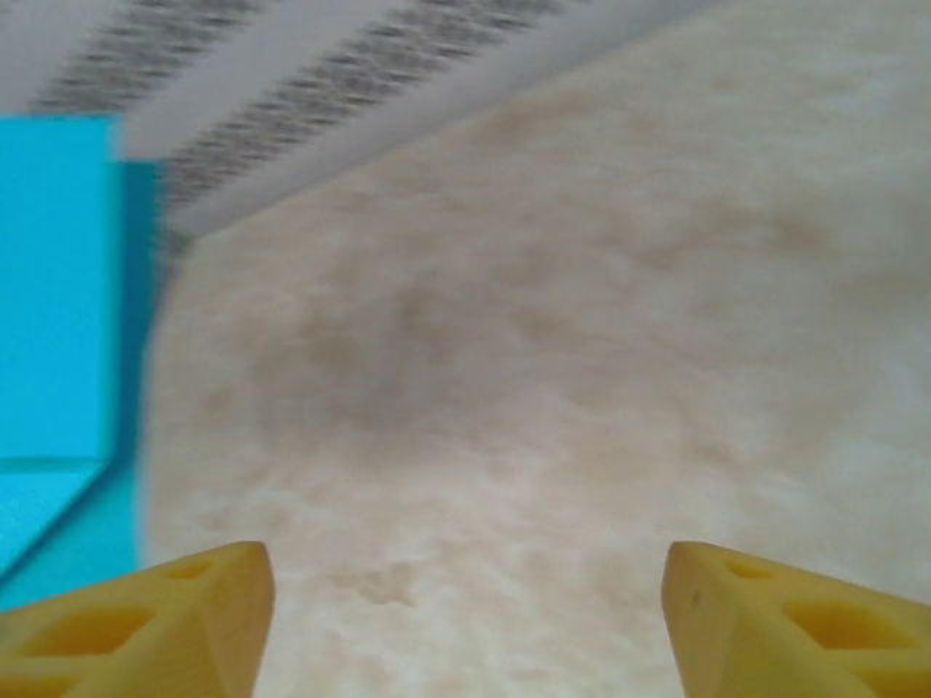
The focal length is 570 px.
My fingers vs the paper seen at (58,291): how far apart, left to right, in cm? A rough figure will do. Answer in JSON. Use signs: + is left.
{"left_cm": 12}

